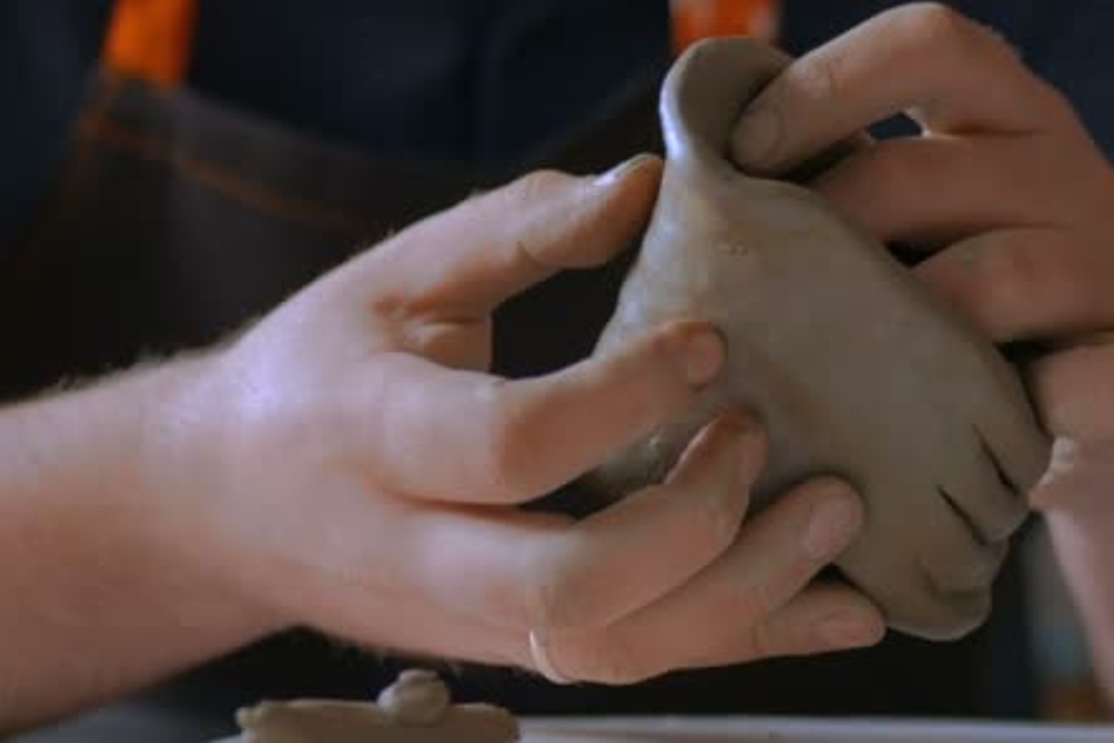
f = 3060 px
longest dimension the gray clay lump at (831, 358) about 0.135 metres
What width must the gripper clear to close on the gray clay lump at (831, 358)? about 0.082 metres
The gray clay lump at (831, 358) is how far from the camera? about 0.671 metres
